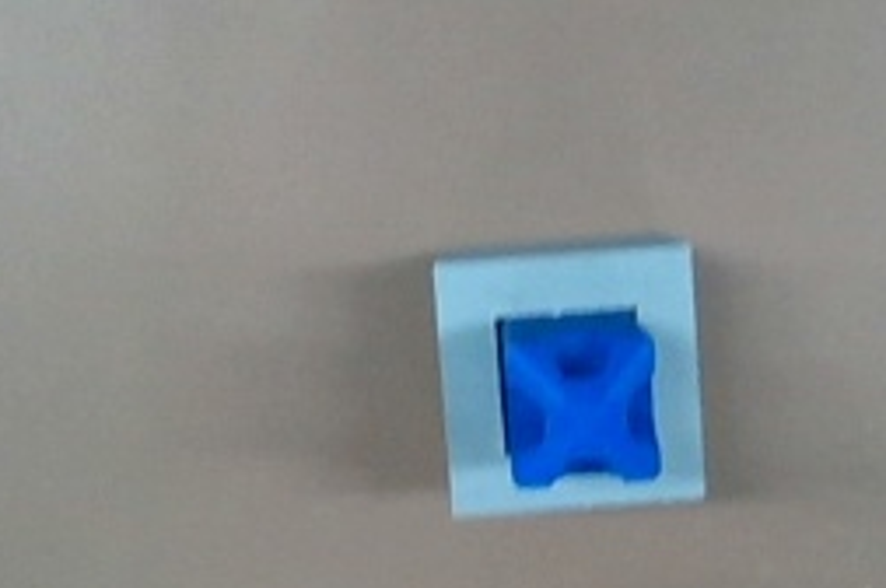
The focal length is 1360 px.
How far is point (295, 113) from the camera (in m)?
0.542
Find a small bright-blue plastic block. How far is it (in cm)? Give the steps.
Location: (576, 372)
Endpoints: (574, 316), (585, 473)
Size in pixels = sqrt((585 - 574)**2 + (473 - 316)**2) = 157 px
Actual size ~ 4.9 cm
Depth = focal length * actual size / size in pixels = 1360 * 4.9 / 157 = 42.4 cm
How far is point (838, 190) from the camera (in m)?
0.546
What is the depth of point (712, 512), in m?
0.556
